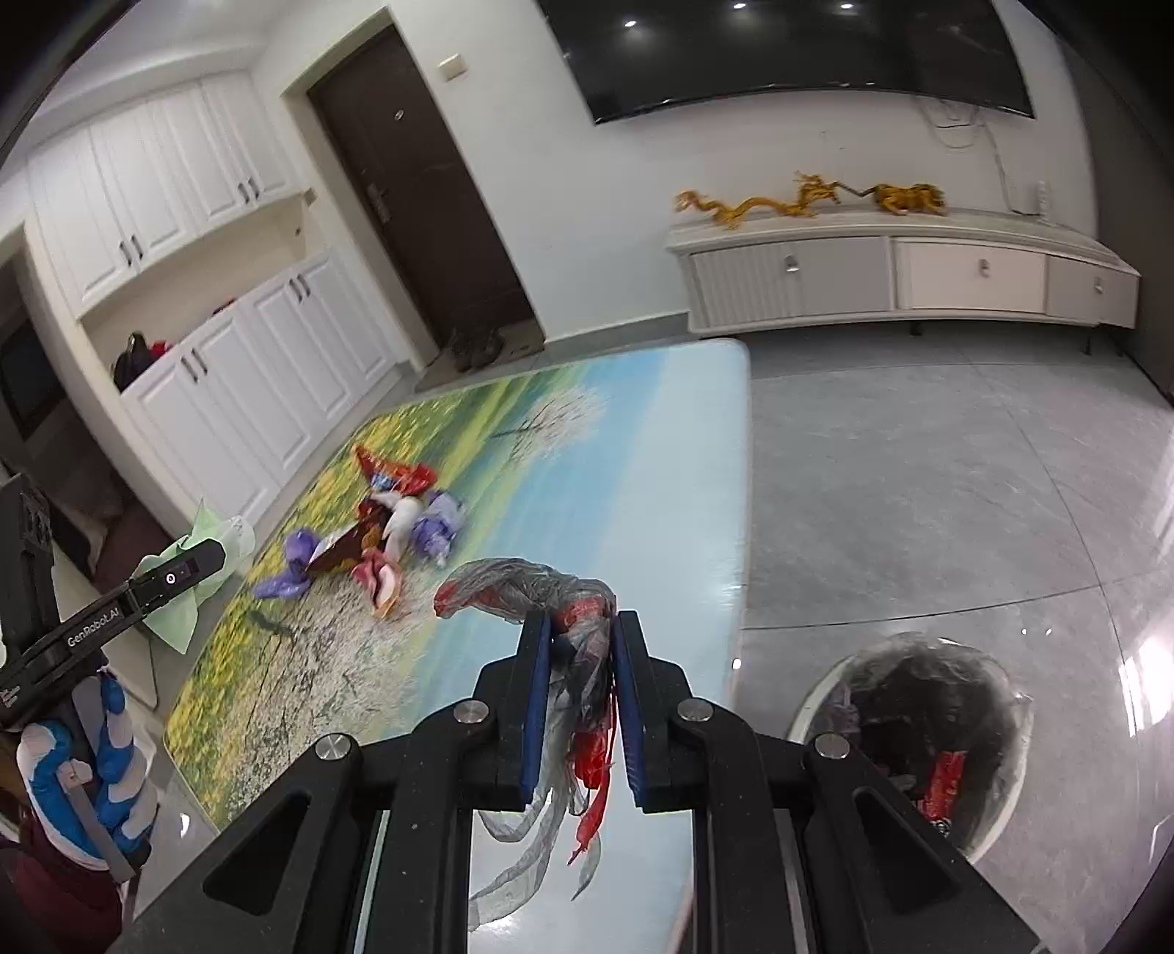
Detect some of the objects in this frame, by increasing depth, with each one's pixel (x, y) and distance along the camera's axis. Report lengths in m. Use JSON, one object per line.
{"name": "red plastic wrapper", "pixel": [406, 479], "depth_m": 0.409}
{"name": "golden dragon figurine", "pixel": [897, 200], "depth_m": 0.820}
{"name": "white cabinet", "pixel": [226, 362], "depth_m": 1.405}
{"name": "white cabinet", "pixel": [282, 330], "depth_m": 1.671}
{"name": "white cabinet", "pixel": [333, 306], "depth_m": 1.949}
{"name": "dark shoe", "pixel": [488, 347], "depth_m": 1.990}

